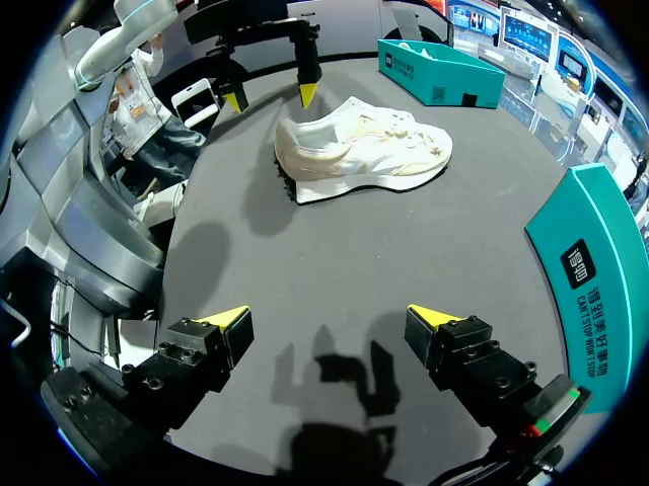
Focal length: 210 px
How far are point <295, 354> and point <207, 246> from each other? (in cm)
That's roughly 21.9 cm.
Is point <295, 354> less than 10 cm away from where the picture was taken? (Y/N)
N
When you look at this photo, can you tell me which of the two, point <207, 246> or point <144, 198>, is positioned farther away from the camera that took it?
Point <144, 198> is more distant.
